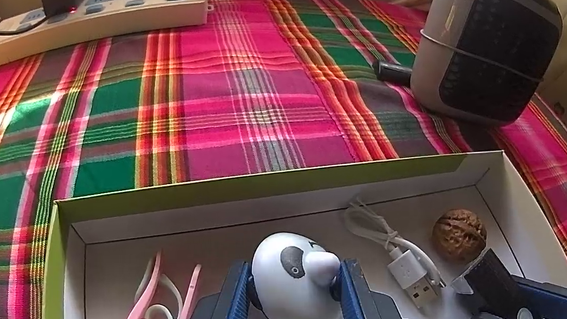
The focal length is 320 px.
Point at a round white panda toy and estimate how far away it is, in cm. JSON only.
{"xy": [294, 291], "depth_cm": 10.9}
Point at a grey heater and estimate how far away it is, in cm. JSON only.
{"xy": [485, 41], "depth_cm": 17.7}
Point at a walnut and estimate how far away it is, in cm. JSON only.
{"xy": [458, 234], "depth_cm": 14.2}
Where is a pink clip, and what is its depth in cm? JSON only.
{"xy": [161, 302], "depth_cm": 11.1}
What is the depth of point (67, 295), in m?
0.095
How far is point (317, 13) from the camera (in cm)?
32.6
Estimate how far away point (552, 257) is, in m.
0.135
